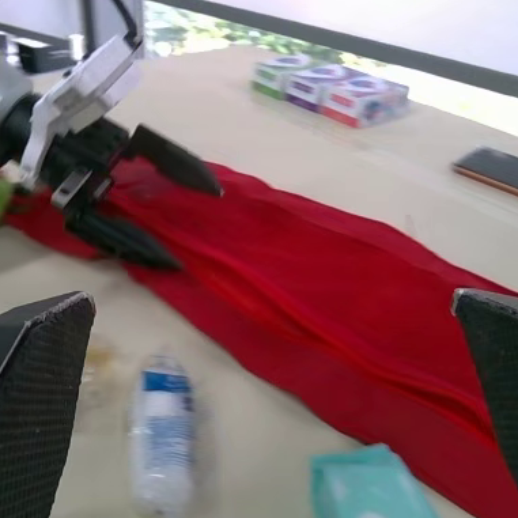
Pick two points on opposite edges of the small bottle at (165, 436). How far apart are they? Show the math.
Physical size ~ 3.0 cm
Opposite edges: (131, 436), (195, 436)
Size in the image = 195 - 131 = 64 px
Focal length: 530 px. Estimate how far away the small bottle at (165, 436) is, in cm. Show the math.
Depth = focal length * physical size / size in the image = 530 * 3.0 / 64 = 24.8 cm
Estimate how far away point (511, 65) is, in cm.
69.4
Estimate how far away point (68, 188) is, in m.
0.344
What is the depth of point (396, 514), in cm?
20.4
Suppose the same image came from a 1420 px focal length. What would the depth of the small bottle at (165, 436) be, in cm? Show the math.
Depth = focal length * physical size / size in the image = 1420 * 3.0 / 64 = 66.6 cm
